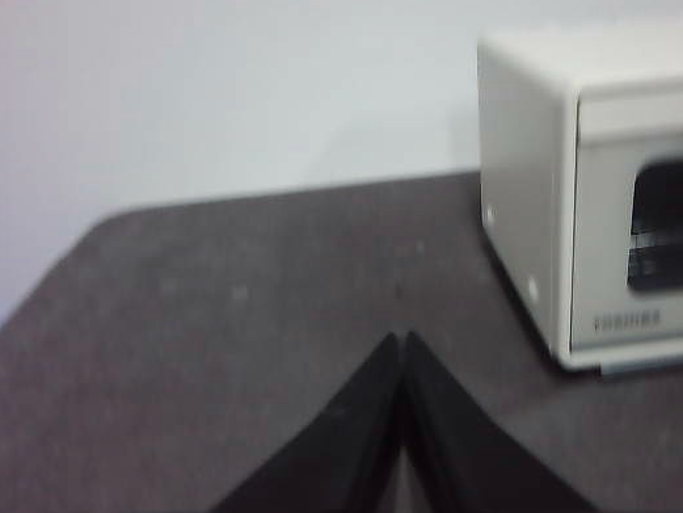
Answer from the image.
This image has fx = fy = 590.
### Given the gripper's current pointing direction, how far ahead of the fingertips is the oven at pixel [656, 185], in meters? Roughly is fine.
0.20 meters

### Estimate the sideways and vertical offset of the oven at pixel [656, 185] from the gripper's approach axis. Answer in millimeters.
right by 136 millimeters / down by 32 millimeters

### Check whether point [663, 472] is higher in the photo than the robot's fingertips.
no

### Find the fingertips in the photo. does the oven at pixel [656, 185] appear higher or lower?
higher

